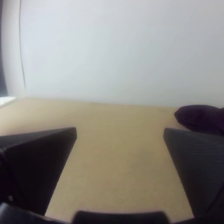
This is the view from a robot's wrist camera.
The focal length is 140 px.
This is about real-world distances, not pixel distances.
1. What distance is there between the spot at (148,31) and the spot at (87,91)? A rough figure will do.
49 cm
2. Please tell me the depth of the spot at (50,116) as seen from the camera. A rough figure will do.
55 cm
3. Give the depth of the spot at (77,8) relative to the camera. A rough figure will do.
64 cm
